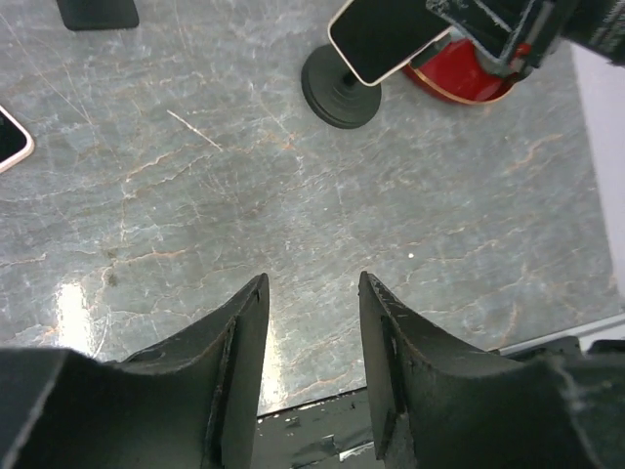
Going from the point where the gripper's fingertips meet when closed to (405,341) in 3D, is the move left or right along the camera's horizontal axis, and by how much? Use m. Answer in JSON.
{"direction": "right", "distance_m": 0.021}

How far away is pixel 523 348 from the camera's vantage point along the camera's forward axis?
57.7 centimetres

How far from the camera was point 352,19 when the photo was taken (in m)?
0.364

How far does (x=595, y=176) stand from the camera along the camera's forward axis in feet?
2.355

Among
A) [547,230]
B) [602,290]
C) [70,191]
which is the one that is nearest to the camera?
[70,191]

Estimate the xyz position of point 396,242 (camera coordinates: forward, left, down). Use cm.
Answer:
(50.6, -10.4, 0.9)

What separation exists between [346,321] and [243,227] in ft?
0.545

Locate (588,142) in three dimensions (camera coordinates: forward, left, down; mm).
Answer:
(723, -517, -179)

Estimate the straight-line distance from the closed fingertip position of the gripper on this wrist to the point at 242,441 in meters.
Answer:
0.064

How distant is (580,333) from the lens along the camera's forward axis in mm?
639

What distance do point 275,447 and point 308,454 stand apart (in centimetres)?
3.9

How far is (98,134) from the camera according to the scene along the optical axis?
0.375 meters

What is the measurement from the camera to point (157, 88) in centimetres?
40.4

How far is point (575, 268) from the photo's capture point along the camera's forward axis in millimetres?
658

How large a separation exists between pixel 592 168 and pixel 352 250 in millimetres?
553

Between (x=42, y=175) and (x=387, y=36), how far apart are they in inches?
13.57

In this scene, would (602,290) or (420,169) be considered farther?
(602,290)

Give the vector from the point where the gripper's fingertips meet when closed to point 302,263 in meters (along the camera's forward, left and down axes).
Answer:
(0.298, 0.017, 0.014)

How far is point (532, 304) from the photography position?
0.600 meters

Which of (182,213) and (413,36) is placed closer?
(413,36)

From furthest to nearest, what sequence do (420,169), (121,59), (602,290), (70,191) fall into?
(602,290), (420,169), (121,59), (70,191)

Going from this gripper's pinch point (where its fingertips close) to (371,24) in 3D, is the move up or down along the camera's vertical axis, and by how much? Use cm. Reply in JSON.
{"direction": "up", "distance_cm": 21.5}

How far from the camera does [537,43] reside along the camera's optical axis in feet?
0.788

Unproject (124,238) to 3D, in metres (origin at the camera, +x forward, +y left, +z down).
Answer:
(0.373, 0.190, 0.003)

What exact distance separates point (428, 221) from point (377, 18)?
0.912ft

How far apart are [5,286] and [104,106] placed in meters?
0.190

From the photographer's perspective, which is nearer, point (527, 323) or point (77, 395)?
point (77, 395)
